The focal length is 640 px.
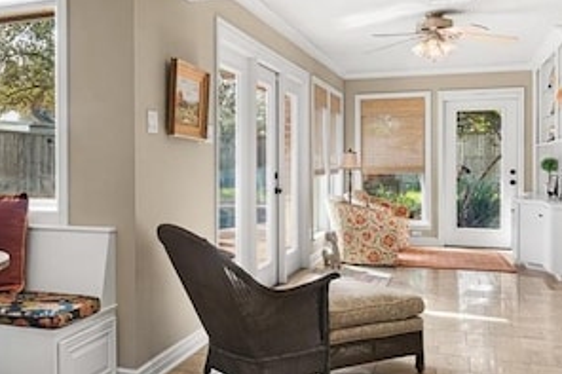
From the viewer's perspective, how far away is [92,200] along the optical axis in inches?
129

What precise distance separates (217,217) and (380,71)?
5.22 m

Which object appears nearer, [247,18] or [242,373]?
[242,373]

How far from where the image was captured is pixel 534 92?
889 centimetres

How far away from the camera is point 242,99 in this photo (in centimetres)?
520

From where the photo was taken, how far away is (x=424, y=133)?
30.8ft

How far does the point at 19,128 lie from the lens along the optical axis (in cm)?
365

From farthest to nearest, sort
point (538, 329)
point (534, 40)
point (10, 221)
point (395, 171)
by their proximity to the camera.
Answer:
point (395, 171), point (534, 40), point (538, 329), point (10, 221)

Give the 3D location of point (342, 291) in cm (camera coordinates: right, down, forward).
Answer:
(32, 57, 371)

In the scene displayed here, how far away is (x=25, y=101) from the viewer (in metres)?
3.64

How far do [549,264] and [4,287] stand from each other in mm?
5521

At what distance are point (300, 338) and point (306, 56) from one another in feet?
14.0

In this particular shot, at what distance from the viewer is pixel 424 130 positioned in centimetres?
939

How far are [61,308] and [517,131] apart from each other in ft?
24.6

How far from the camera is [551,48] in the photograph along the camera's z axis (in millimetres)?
7482

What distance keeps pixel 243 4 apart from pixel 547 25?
3231mm

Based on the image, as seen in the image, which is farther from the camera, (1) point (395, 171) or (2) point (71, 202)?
(1) point (395, 171)

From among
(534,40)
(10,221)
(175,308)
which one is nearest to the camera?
(10,221)

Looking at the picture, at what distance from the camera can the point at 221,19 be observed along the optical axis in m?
4.43

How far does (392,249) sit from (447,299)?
62.6 inches

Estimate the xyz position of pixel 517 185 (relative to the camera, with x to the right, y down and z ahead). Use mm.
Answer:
(2993, -55, 9076)

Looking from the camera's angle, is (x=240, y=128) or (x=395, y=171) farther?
(x=395, y=171)

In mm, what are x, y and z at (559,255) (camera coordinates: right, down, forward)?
(2583, 627, 6776)
